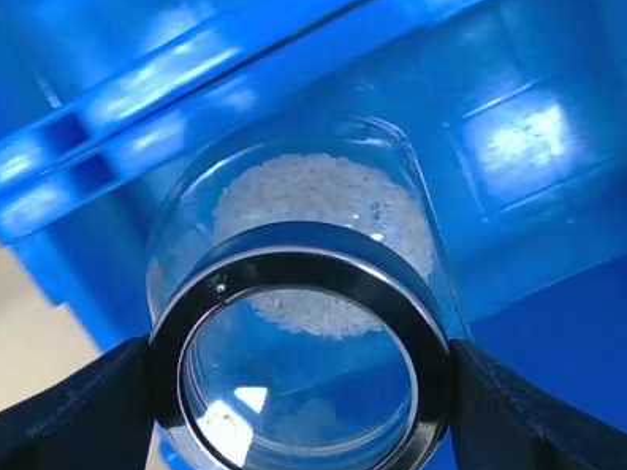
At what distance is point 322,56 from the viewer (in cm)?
14.0

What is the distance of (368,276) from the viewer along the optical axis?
4.93 inches

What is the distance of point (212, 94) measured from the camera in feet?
0.472

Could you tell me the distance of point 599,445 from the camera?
0.079 metres

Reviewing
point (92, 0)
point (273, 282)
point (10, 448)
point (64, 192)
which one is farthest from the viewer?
point (92, 0)

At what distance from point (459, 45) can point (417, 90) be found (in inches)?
0.91

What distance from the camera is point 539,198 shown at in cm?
26.0

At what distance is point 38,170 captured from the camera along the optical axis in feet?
0.489

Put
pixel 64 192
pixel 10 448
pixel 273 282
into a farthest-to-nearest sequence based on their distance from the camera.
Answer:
pixel 64 192 → pixel 273 282 → pixel 10 448

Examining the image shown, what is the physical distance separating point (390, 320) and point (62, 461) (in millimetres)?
67

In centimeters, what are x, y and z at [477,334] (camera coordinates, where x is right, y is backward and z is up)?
(7.2, -26.7, -4.4)

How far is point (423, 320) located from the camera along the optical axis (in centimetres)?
12.7

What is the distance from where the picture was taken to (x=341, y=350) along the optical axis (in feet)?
0.468

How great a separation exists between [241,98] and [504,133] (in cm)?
14.2

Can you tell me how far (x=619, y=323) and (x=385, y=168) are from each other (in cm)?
11.0

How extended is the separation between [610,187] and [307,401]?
176mm

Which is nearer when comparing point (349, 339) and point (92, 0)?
point (349, 339)

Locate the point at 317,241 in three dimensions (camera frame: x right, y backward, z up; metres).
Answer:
(0.001, -0.128, -0.001)

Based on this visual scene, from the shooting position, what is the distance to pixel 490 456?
4.11 inches

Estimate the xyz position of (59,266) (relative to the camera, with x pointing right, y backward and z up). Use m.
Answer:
(-0.091, -0.222, -0.011)

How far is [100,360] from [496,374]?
0.262 ft

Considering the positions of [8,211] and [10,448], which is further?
[8,211]
